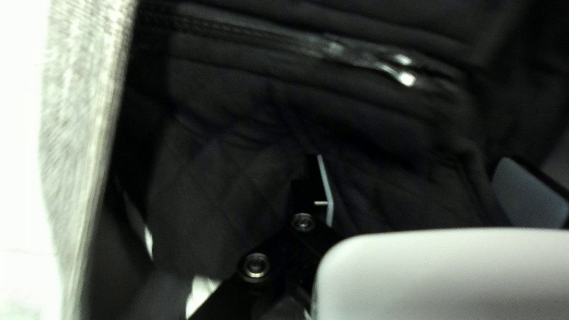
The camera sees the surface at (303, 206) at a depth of 12cm.
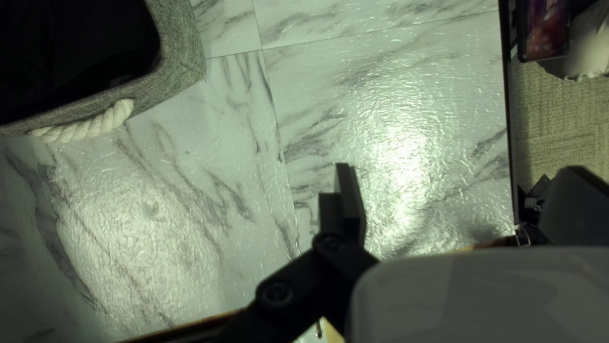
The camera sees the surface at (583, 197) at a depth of 13cm.
